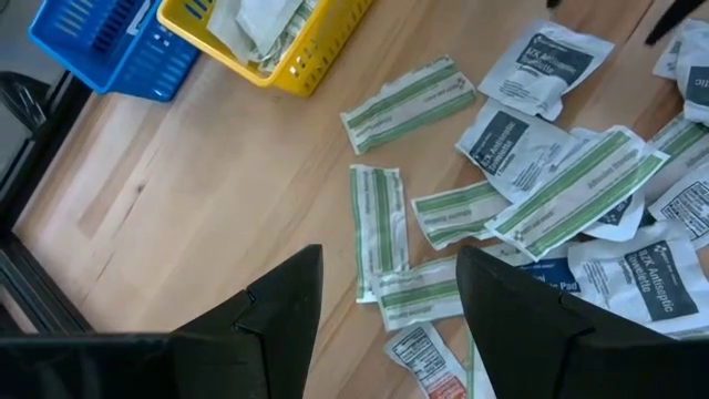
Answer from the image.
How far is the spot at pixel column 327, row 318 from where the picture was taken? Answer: About 23.2cm
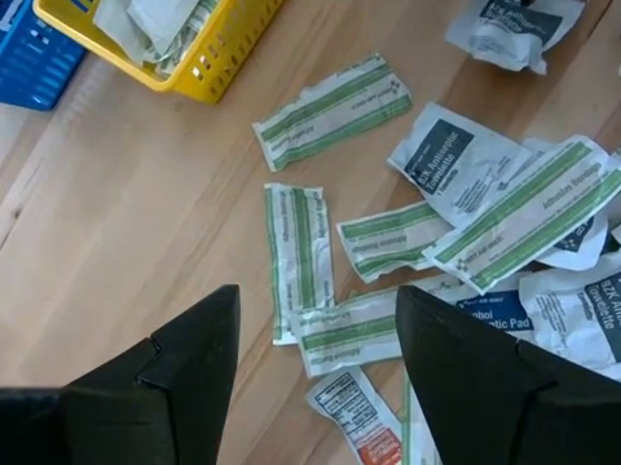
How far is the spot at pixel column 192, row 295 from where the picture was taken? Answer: About 24.0cm
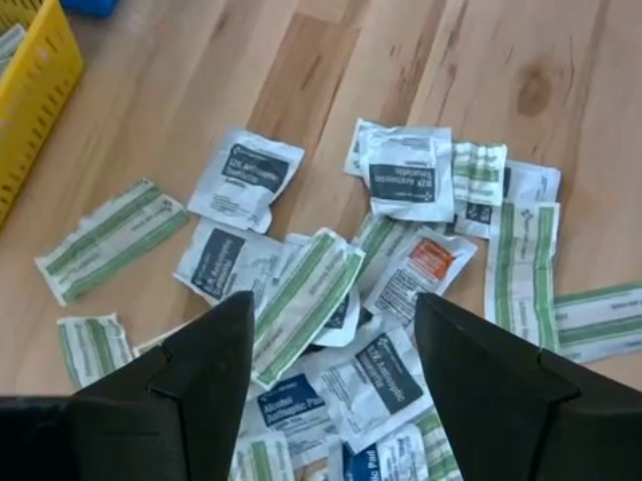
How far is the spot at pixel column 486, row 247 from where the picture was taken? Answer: About 23.8cm
